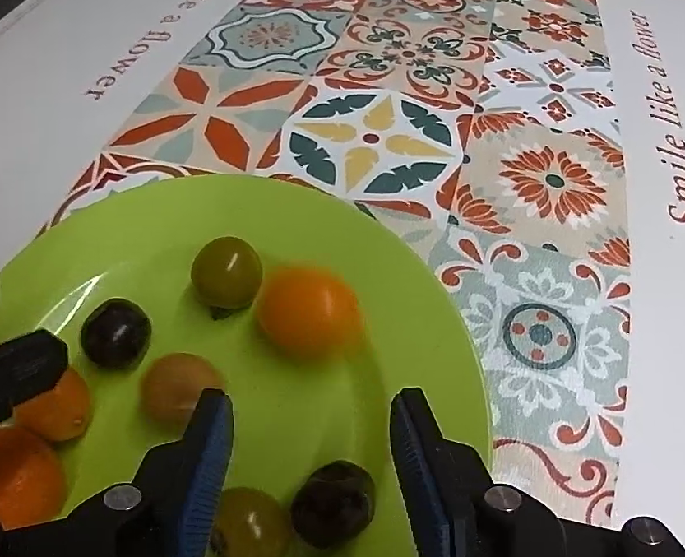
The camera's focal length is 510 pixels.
Where along the depth axis is the point at column 539, row 199, counting from the camera? (in inches) Just the number.
=> 9.3
From the camera, how far is the green plate near column 437, row 326? (in inches) Just the number.
=> 7.0
Measured from the camera, is the yellow-green tomato near column 252, row 529 farther than the green tomato near column 227, row 272?
=> Nope
depth from camera for the point at column 1, row 392
(in inches) Just the number.
=> 4.1
